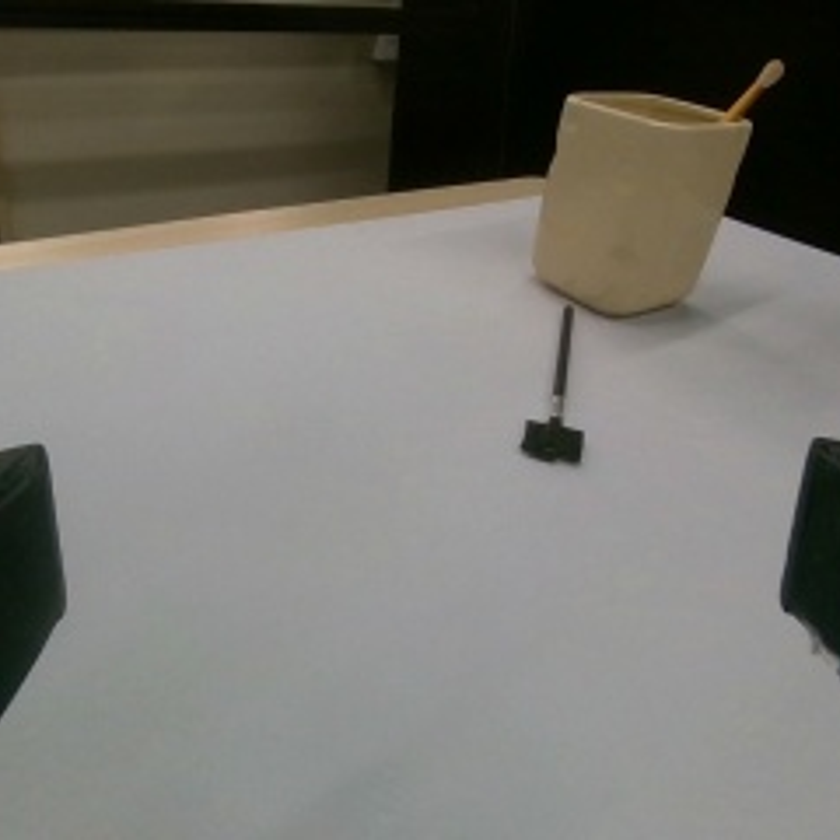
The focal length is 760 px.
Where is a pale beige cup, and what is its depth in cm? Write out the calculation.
Pixel: (649, 159)
Edges: (548, 183), (715, 225)
Apparent size = √((715 - 548)² + (225 - 183)²) = 172 px
Actual size ≈ 9.5 cm
Depth = focal length × actual size / apparent size = 760 × 9.5 / 172 = 42.0 cm
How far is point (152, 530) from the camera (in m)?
0.258
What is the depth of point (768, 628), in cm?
24.5
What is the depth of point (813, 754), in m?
0.206
